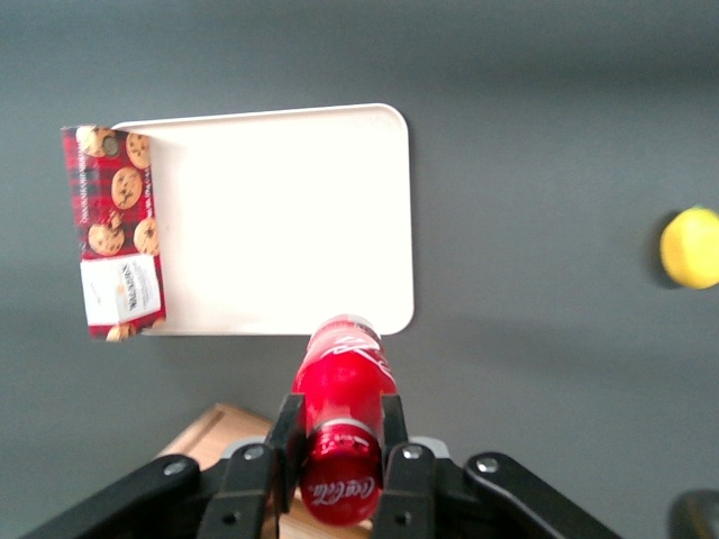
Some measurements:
If I'm looking through this camera, how far away is the spot at <218, 444> (inches)? Format: JSON

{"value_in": 18.9}

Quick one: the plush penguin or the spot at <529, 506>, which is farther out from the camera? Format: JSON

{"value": null}

Could you estimate how far the coke bottle is from the camera (inches)? Format: JSON

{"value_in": 6.0}

